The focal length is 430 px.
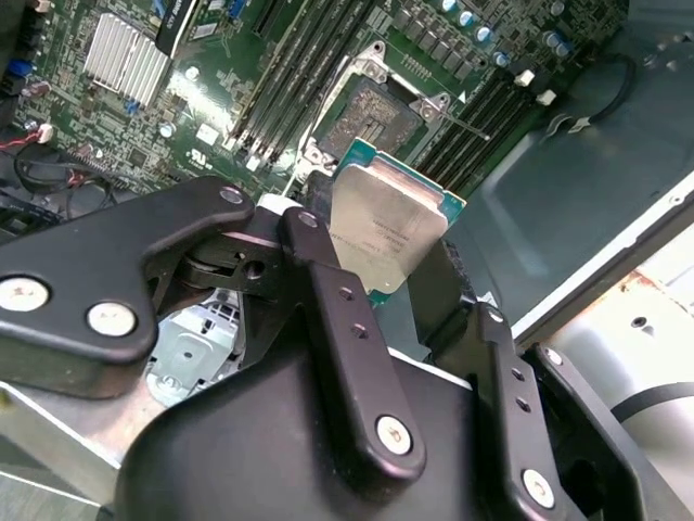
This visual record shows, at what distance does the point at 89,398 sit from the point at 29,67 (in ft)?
1.048

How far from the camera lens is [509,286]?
0.784 feet

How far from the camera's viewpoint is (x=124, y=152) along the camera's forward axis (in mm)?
316

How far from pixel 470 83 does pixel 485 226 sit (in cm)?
9.6

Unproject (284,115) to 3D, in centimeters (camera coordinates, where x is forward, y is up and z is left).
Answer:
(29.6, 9.8, 4.2)

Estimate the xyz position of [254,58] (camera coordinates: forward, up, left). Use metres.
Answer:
(0.281, 0.131, 0.060)

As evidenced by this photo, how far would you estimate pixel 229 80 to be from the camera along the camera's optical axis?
289 millimetres

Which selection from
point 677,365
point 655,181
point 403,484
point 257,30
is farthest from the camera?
point 677,365

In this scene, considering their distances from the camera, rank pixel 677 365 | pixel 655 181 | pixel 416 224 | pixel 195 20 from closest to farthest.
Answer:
1. pixel 416 224
2. pixel 655 181
3. pixel 195 20
4. pixel 677 365

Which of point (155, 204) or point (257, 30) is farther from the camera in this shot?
point (257, 30)

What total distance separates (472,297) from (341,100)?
0.684ft

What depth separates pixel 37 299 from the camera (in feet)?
0.192

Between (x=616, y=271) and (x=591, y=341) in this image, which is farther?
(x=591, y=341)

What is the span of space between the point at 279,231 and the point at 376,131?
8.55 inches

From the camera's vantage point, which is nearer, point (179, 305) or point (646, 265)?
point (179, 305)

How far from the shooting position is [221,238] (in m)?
0.098

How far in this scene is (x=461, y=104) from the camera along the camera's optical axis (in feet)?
0.964

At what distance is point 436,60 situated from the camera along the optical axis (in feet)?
0.912

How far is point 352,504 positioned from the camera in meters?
0.058

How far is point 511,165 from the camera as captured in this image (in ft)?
1.016

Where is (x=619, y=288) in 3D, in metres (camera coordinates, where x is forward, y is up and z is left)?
(0.389, -0.027, -0.250)

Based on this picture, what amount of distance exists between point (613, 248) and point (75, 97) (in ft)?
1.115
